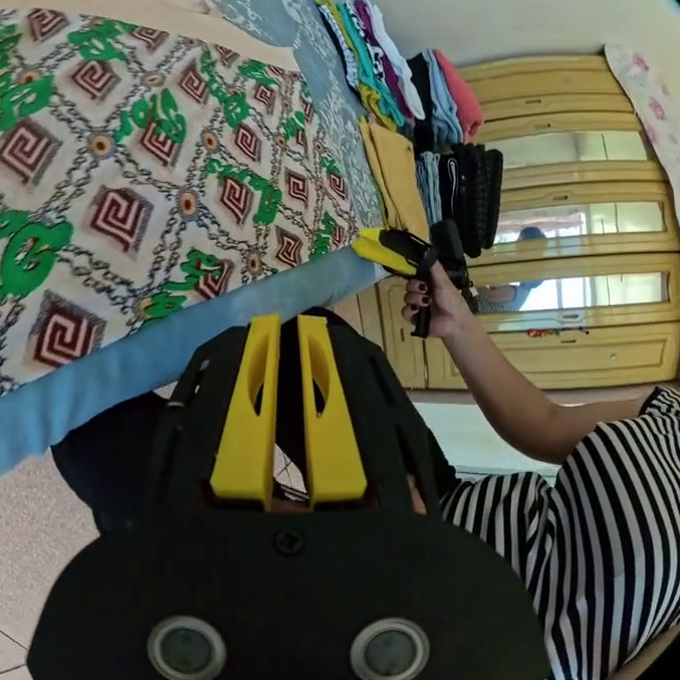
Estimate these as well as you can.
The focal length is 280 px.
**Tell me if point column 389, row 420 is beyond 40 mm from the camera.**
yes

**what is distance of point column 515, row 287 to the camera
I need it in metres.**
I'd say 1.535 m.

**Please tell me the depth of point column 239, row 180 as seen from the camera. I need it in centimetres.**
The depth is 24.4 cm.

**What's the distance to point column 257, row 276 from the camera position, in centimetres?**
26.6 cm from the camera.

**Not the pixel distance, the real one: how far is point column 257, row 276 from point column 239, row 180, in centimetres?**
Best guess: 10.3 cm.

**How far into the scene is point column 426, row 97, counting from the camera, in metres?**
It's 0.868 m away.

